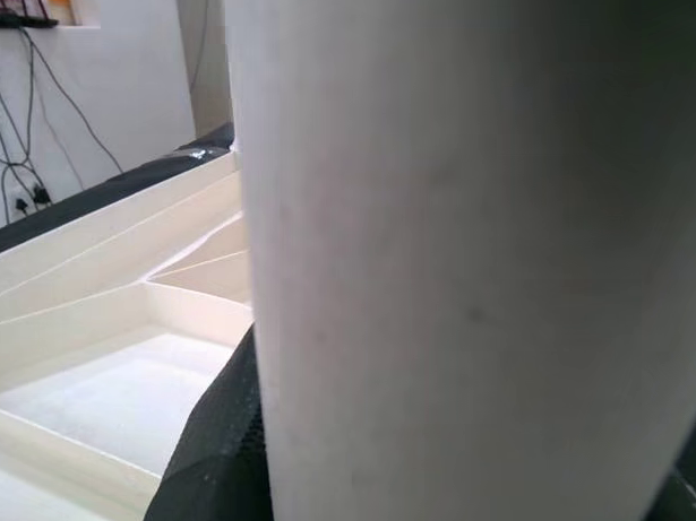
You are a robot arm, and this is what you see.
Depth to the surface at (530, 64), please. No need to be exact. about 4 cm
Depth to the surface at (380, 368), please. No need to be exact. about 5 cm
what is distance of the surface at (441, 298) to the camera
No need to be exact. about 5 cm
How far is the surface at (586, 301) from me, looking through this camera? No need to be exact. about 5 cm
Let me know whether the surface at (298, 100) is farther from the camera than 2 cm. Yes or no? yes
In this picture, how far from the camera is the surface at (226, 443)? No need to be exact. about 6 cm
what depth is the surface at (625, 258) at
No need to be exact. about 5 cm
